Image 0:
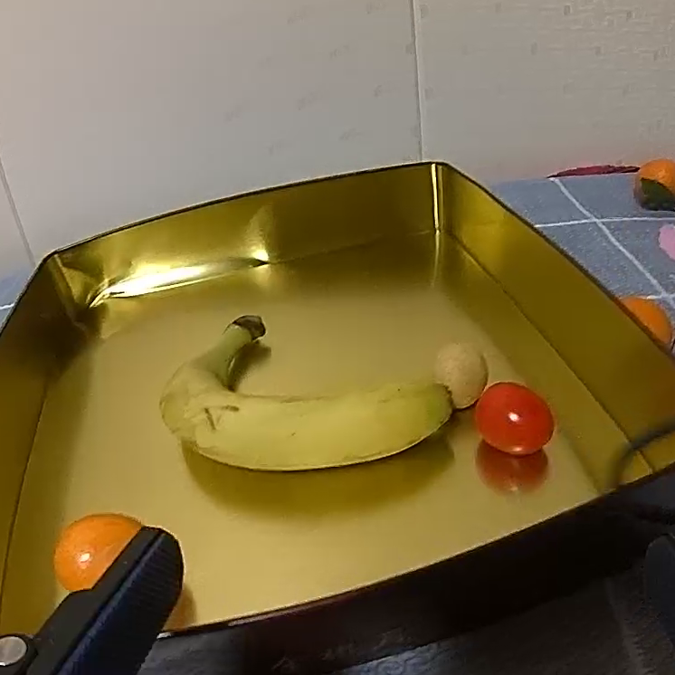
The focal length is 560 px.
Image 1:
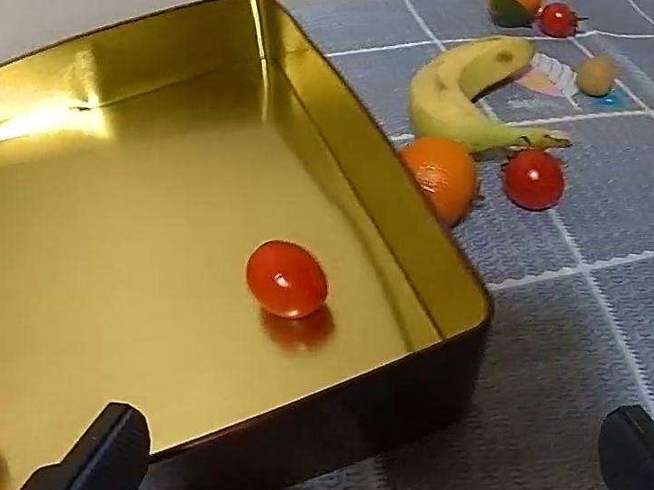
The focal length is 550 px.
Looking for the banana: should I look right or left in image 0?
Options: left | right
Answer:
left
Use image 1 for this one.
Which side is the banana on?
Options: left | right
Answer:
right
